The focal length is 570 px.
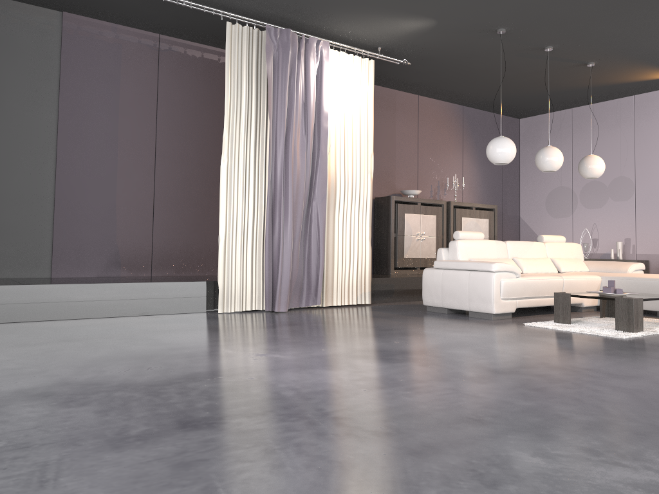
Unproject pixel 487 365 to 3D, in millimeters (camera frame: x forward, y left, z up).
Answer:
(3158, -875, -814)

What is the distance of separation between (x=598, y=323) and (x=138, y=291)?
13.6 feet

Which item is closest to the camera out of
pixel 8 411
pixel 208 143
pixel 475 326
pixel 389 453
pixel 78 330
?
pixel 389 453

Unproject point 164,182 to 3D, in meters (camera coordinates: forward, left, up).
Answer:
(6.35, 1.84, 0.41)

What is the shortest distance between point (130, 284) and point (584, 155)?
725cm

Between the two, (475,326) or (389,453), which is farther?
(475,326)

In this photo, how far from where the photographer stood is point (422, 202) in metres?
8.11

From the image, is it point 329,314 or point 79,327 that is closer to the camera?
point 79,327

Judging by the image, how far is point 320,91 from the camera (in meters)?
6.05

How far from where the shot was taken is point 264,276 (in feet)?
18.5

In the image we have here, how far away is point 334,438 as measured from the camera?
1897 mm

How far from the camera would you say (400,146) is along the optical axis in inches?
332

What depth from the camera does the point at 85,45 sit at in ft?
19.4

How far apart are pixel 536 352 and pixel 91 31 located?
207 inches

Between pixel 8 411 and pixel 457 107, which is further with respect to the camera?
pixel 457 107

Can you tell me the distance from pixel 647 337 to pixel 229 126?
4049 mm

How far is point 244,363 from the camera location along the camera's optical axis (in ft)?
10.2

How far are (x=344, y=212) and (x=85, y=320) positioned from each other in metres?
2.87

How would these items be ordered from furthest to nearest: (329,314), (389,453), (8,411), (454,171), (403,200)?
(454,171) > (403,200) > (329,314) > (8,411) > (389,453)

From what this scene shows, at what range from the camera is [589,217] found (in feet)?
29.5

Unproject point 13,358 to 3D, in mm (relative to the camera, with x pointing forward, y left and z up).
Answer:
(3129, 1733, -767)

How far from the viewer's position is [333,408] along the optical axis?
7.39 feet

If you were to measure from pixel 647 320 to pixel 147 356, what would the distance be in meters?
4.58
